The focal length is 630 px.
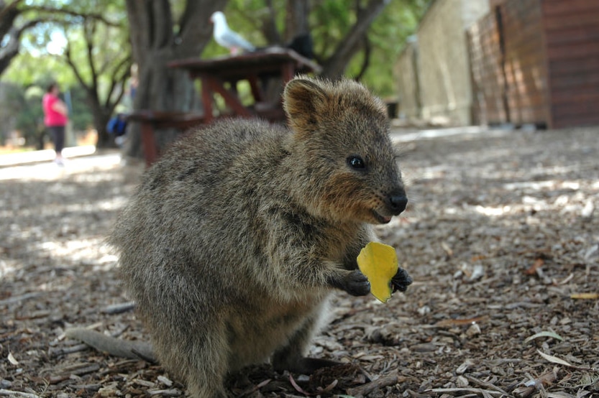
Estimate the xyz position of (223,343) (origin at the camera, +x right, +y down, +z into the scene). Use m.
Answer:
(-0.35, 0.66, 2.88)

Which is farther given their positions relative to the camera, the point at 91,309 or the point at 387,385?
the point at 91,309

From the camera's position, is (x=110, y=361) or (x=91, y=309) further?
(x=91, y=309)

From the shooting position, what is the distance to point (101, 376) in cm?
322

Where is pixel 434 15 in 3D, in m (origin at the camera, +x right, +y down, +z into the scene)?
(5.05, -6.86, 23.44)

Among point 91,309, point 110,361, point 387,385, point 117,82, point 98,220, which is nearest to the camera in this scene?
point 387,385

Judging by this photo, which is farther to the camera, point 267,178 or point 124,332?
point 124,332

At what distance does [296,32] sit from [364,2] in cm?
867

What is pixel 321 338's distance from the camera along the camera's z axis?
3699 mm

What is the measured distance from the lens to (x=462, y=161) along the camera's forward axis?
9.53m

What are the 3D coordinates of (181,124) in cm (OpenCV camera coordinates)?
(-164, -104, 873)

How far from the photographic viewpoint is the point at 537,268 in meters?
3.94

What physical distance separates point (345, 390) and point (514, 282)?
152cm

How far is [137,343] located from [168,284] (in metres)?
0.73

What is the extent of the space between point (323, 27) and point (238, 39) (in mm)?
13336

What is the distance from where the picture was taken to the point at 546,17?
37.9 feet

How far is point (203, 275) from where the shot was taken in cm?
287

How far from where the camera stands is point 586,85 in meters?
11.5

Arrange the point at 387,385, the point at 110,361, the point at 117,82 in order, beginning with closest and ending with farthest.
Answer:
the point at 387,385
the point at 110,361
the point at 117,82

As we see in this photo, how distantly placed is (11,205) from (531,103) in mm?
9903

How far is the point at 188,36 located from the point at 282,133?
9.58 metres

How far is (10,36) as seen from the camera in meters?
11.6

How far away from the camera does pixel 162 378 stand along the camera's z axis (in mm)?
3164
